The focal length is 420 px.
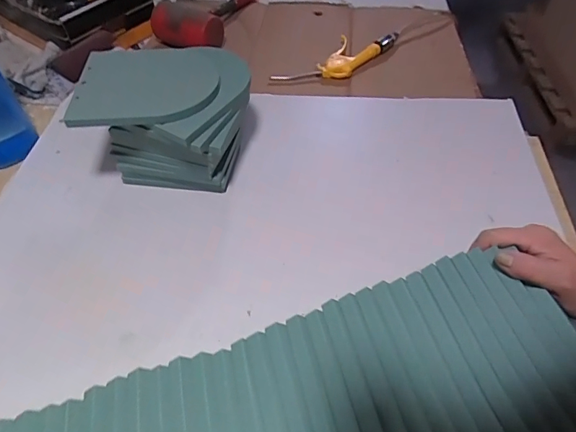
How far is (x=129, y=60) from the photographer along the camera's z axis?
22.56 inches

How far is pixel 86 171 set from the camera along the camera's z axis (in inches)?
24.43

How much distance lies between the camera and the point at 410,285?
362 millimetres

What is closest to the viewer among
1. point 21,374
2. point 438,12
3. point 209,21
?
point 21,374

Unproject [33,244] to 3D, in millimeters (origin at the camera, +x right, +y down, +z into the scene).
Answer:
(-317, 36, 525)

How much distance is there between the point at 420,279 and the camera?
14.34 inches

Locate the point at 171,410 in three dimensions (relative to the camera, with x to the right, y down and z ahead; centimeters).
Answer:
(-8.1, 13.6, 29.4)

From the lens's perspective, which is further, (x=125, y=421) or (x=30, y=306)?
(x=30, y=306)

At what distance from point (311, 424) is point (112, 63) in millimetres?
512

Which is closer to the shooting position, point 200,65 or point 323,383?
point 323,383

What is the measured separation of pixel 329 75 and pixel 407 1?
475mm

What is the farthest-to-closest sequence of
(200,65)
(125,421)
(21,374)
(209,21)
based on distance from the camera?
(209,21), (200,65), (21,374), (125,421)

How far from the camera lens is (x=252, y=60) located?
4.512 feet

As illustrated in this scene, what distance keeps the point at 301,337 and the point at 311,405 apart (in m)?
0.050

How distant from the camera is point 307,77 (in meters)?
0.781

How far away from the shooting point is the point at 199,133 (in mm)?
500

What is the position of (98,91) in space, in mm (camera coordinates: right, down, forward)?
(-239, -158, 532)

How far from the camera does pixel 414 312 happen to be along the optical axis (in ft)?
1.141

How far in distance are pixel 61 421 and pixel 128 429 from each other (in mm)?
48

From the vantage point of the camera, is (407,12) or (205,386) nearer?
(205,386)

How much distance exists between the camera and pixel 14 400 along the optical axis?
49.1cm

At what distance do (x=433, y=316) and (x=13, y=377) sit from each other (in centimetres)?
48.0

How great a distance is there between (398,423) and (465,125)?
544 millimetres
